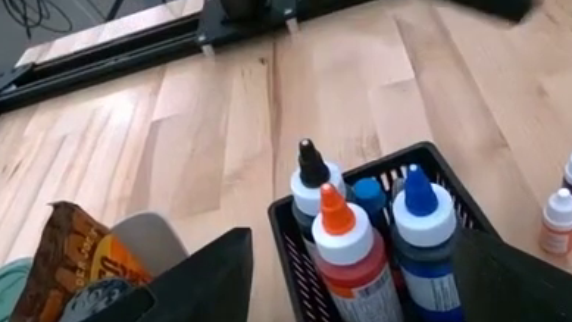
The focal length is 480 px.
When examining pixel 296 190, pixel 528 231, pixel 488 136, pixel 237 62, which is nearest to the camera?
pixel 296 190

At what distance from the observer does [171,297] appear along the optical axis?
0.072 m

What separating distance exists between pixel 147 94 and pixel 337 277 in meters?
0.413

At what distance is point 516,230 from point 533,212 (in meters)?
0.018

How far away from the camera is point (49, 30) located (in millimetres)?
3272

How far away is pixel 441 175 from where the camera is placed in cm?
28.5

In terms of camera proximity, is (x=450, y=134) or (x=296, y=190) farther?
(x=450, y=134)

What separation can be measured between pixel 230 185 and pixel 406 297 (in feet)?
0.615

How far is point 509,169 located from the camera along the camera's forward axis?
329mm

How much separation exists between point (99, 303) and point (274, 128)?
10.34 inches

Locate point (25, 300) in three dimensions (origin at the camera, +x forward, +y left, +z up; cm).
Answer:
(21.7, 11.6, -6.3)

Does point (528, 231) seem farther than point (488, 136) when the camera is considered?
No

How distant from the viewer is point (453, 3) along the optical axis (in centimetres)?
14.6

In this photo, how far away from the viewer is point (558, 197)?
0.253m

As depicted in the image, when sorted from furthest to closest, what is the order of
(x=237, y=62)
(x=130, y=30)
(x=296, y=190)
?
(x=130, y=30)
(x=237, y=62)
(x=296, y=190)

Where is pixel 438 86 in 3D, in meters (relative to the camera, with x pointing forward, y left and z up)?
(0.416, -0.136, 0.066)

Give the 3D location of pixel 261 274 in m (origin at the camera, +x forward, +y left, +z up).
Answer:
(0.336, 0.017, -0.080)

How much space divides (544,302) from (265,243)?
29.3 centimetres

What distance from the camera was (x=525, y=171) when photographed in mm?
324

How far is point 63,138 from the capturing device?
0.559 m

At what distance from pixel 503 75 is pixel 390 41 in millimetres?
129

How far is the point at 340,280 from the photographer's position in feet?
0.741

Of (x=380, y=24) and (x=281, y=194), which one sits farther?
(x=380, y=24)
